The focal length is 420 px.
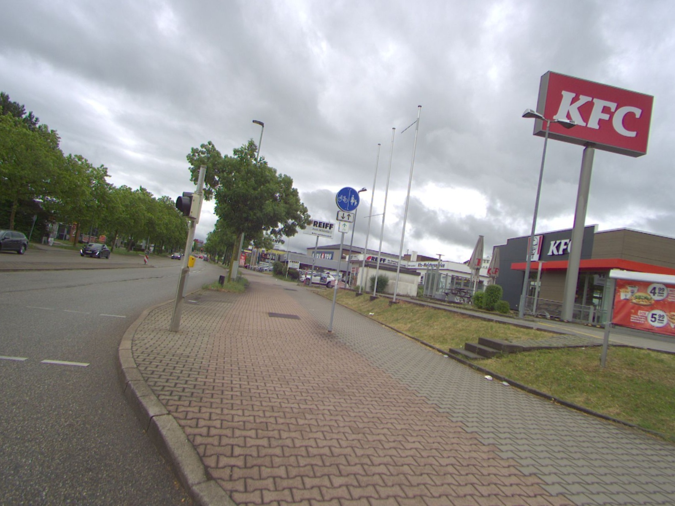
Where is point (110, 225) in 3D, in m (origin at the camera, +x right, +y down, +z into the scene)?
(-36.45, -4.23, 66.94)

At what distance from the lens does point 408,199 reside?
17668mm

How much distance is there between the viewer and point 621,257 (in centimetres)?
2235

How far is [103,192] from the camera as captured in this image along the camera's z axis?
178 feet

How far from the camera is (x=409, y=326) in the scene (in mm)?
13053

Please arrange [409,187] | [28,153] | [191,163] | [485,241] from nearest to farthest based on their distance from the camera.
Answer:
[409,187] < [485,241] < [191,163] < [28,153]

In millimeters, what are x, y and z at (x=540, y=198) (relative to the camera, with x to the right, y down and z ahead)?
(7616, -1960, 15689)

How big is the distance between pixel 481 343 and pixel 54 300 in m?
9.91

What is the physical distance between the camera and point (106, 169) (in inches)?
2265

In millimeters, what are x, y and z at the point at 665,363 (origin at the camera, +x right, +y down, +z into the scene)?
(6049, 1967, 7618)

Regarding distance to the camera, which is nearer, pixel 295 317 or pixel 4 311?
pixel 4 311

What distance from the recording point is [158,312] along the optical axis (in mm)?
9460

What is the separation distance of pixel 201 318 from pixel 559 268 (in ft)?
76.3

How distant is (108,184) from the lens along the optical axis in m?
55.2

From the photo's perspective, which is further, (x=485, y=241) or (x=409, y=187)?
(x=485, y=241)

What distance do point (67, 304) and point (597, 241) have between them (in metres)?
26.1

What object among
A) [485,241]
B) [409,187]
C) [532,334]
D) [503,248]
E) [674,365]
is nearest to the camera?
[674,365]

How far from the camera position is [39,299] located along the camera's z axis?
9905mm

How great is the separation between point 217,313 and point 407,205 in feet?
32.0

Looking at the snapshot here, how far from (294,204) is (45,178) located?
92.6 ft

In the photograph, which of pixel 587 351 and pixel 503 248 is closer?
pixel 587 351

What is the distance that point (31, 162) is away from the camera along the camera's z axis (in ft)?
129

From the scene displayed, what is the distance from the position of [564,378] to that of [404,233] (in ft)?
36.5
